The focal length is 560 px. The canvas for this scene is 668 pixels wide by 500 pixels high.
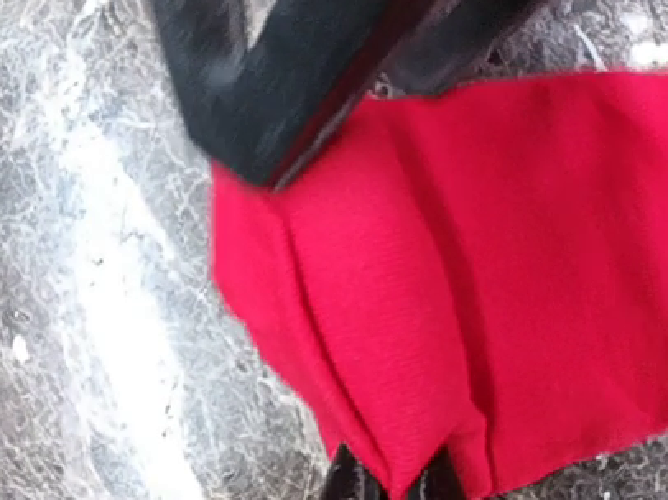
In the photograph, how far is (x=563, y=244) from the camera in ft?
0.339

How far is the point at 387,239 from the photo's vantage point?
0.074 metres

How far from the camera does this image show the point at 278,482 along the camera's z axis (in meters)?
0.101

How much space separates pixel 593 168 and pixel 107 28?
10.9 cm

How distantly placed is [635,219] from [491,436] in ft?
0.174

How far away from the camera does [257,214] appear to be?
0.078 metres

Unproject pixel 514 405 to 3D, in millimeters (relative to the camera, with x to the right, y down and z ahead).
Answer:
(33, 29, 98)

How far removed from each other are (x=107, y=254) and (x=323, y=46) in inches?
2.88

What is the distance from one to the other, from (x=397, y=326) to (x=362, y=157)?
0.92 inches

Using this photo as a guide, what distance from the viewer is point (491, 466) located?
0.318ft

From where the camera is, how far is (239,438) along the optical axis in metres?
0.102

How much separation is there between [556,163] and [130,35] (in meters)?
0.094

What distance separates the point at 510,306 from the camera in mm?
101

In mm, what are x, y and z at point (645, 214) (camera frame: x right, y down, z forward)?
(64, -7, 104)

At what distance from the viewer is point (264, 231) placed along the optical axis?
7.7cm

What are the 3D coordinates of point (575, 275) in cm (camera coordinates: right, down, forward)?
(4.7, 0.5, 10.2)

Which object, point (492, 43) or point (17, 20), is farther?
point (17, 20)

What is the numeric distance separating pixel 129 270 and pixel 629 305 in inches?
3.91

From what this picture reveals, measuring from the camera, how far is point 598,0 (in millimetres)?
116
